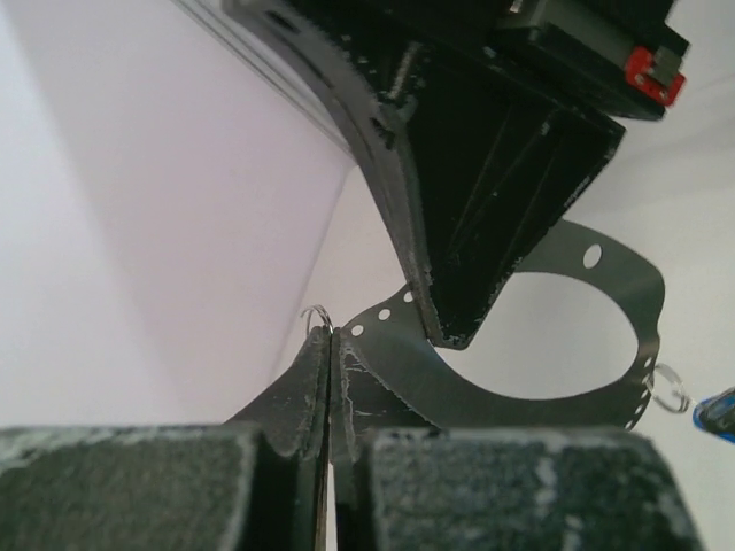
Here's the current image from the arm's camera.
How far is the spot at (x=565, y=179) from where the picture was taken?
0.14 m
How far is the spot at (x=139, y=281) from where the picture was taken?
0.73 m
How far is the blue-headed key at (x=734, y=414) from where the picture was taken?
0.38 m
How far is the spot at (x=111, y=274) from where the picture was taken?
0.71 m
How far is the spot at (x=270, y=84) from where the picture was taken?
0.98 m
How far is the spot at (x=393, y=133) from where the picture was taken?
0.11 m
